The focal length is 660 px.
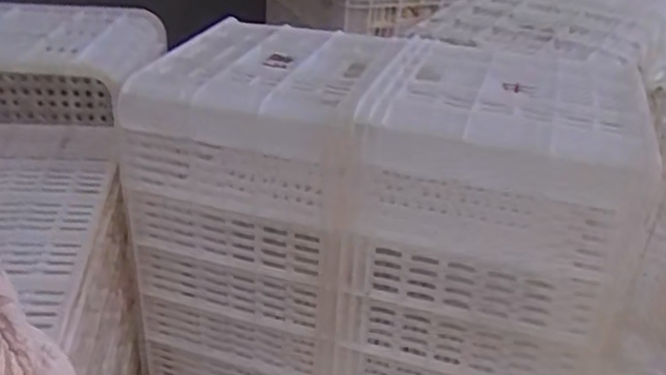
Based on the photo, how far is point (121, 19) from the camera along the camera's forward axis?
93.5 centimetres

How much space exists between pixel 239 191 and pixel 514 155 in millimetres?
307

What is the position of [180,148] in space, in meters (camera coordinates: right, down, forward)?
(-0.173, -0.044, 0.752)

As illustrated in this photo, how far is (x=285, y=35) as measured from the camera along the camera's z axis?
0.974 metres

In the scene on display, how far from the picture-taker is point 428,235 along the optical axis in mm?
693

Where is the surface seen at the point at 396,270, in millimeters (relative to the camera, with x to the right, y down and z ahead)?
(69, 90, 725)

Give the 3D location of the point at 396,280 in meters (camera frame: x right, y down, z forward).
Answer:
(0.070, 0.103, 0.731)

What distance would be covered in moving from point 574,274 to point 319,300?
0.286 m

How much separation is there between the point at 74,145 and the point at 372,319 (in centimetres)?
45.6

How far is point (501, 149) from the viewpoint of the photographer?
2.066 ft

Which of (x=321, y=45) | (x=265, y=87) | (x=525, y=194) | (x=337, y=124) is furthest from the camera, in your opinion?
(x=321, y=45)

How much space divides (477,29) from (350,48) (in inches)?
9.57

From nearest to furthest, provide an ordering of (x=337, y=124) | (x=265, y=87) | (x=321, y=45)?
(x=337, y=124)
(x=265, y=87)
(x=321, y=45)

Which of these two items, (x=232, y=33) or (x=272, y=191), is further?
(x=232, y=33)

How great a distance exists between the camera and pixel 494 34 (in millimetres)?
979

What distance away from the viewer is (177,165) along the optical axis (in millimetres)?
762

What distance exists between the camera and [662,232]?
0.916 m

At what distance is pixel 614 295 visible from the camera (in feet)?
2.149

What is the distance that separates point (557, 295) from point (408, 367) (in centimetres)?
19.7

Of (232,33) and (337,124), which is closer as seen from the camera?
(337,124)

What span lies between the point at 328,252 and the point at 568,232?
254 mm

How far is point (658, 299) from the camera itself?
94.2 centimetres

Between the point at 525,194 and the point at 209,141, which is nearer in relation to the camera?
the point at 525,194
